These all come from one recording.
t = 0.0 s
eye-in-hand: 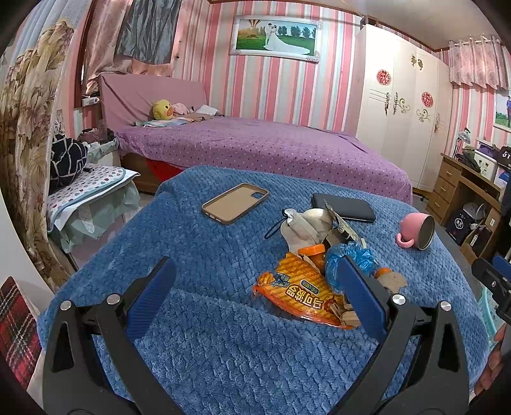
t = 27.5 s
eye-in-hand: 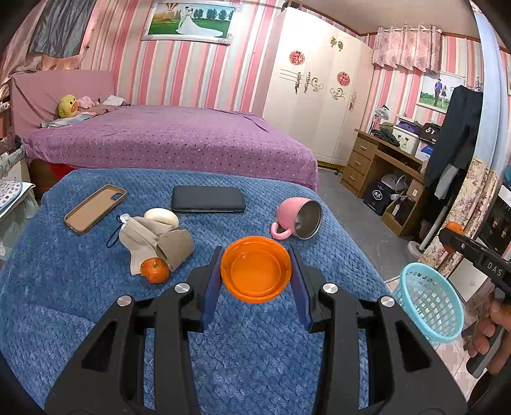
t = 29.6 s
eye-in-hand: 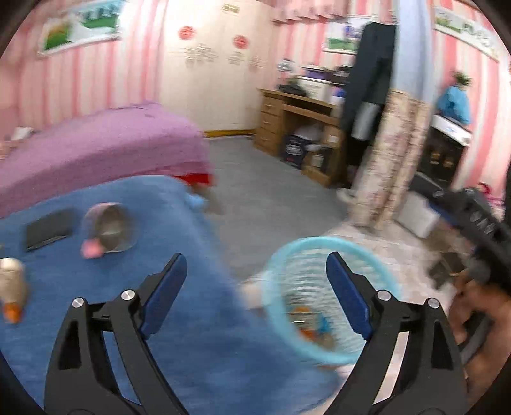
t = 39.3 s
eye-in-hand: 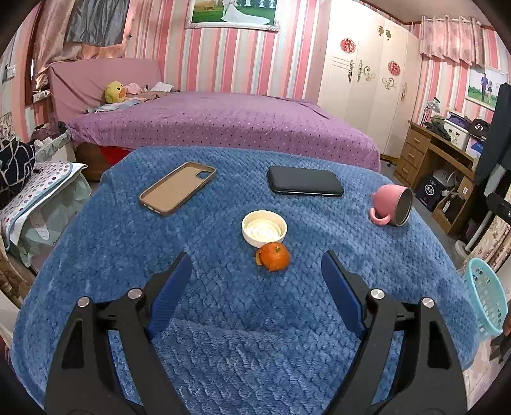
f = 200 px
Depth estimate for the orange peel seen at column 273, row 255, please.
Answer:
About 21.9 cm
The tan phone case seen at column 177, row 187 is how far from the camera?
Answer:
About 32.5 cm
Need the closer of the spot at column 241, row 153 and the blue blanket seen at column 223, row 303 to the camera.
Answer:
The blue blanket seen at column 223, row 303
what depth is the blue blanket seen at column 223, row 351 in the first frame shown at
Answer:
About 15.5 cm
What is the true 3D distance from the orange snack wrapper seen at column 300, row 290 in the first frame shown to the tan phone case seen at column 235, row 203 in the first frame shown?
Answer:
About 23.4 cm
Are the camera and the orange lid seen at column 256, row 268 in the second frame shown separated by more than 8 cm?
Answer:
Yes
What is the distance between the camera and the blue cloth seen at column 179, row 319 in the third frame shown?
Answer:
About 19.6 cm
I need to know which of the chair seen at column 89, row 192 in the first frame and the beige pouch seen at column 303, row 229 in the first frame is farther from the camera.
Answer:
The chair
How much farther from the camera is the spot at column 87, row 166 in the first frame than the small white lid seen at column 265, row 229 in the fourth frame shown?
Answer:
34.9 cm
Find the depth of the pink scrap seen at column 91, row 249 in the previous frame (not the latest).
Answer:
About 22.4 cm
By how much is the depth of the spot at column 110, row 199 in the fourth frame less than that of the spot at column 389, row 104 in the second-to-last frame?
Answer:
54.6 cm
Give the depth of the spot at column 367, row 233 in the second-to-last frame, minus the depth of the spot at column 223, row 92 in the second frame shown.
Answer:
-127.9 cm
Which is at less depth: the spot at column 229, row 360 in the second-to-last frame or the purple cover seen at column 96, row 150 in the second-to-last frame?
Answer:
The spot at column 229, row 360 in the second-to-last frame
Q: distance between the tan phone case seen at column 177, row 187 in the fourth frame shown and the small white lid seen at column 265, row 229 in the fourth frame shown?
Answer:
About 17.0 cm
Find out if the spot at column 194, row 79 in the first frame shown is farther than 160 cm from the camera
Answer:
Yes
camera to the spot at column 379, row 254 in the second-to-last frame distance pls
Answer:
About 104.9 cm
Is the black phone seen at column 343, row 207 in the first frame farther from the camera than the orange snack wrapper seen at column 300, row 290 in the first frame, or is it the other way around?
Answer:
The black phone
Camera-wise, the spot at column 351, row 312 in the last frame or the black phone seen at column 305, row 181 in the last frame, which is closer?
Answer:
The spot at column 351, row 312 in the last frame
